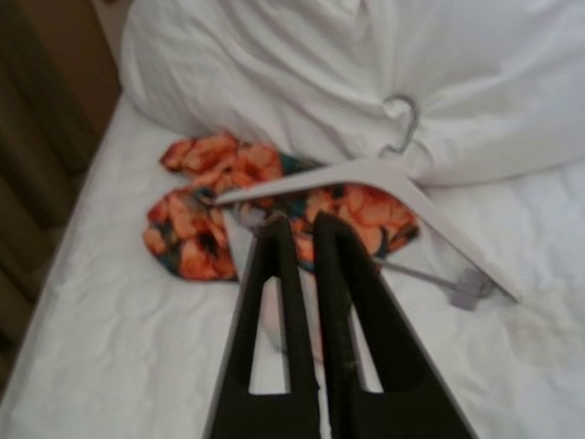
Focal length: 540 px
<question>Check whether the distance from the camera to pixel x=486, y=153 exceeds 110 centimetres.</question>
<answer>no</answer>
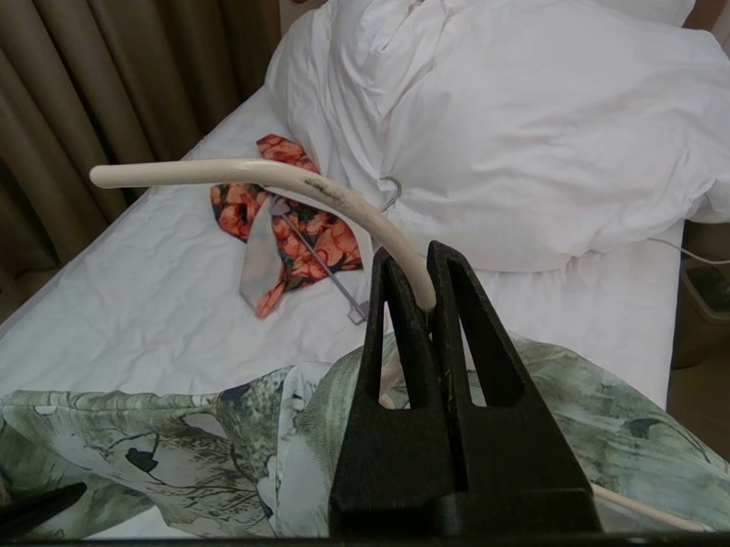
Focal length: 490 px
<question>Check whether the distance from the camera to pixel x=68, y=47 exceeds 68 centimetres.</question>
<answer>yes</answer>
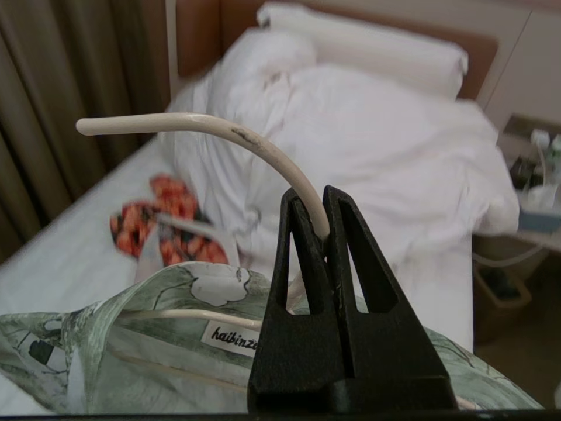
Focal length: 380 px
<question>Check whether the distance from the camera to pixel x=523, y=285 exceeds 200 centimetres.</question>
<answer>no</answer>
